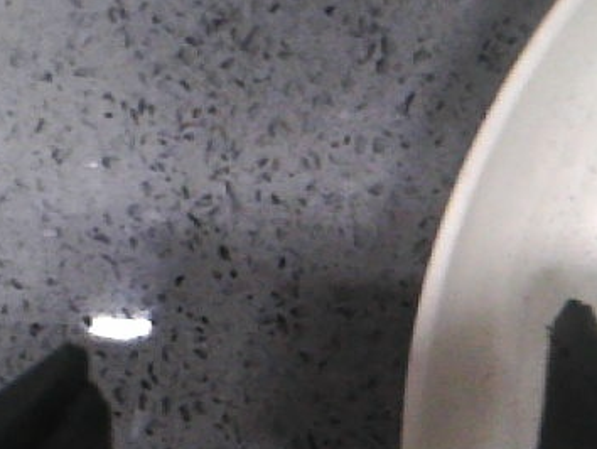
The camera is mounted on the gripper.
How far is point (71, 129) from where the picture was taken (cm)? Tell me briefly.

Estimated at 15.1 centimetres.

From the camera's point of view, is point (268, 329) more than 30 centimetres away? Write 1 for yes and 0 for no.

0

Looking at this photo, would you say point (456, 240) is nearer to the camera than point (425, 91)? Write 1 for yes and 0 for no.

1

